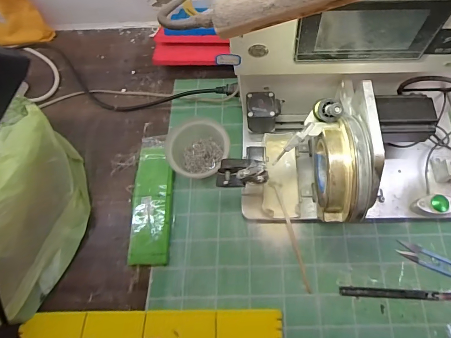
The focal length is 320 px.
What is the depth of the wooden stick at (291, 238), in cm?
47.9
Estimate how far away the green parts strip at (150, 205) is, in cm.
50.7
